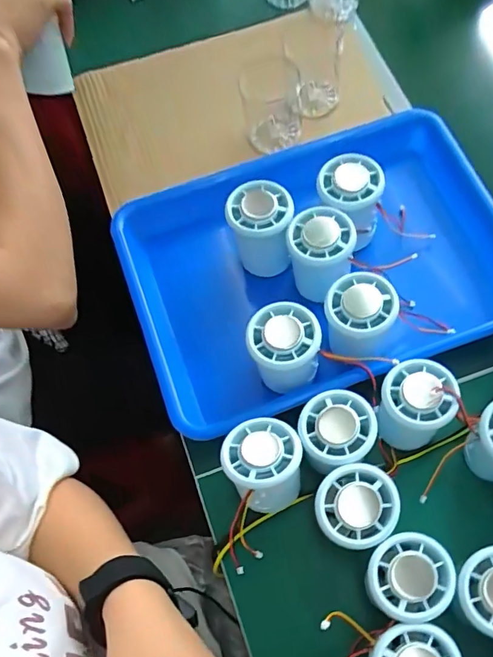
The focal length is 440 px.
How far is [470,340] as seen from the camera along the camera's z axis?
13.93 inches

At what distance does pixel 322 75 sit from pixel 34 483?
500 millimetres

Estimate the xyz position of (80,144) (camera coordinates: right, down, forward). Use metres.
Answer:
(-0.170, -0.173, 0.613)

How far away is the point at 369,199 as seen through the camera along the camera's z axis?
41.1 centimetres

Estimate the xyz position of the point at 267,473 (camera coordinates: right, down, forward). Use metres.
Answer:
(0.017, 0.106, 0.293)

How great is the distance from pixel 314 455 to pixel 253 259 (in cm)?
20.6

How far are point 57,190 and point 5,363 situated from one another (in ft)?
0.741

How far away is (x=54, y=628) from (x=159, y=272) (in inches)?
13.75

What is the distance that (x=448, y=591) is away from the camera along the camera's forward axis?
0.758ft

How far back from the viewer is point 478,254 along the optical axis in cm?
50.0

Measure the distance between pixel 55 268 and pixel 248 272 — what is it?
161 millimetres

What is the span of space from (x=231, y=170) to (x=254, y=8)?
0.302 meters

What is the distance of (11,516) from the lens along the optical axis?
1.032 feet

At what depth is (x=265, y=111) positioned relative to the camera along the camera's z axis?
56.2 cm

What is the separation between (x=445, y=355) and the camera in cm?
36.8

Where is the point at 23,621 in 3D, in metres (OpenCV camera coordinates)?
(-0.126, 0.170, 0.234)

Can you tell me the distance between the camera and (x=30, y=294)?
1.328ft

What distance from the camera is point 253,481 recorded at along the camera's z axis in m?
0.286
